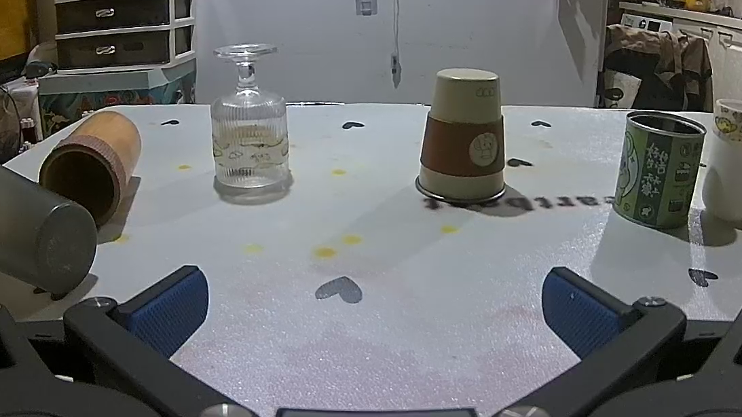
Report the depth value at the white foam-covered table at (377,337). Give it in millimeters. The camera is 260 mm from the white foam-covered table at (377,337).
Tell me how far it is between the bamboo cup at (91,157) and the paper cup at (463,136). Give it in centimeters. Roughly 31.0 cm.
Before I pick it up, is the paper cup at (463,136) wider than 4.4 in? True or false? false
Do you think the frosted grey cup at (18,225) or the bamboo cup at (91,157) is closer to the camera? The frosted grey cup.
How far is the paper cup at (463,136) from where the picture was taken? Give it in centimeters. About 41.3 cm from the camera.
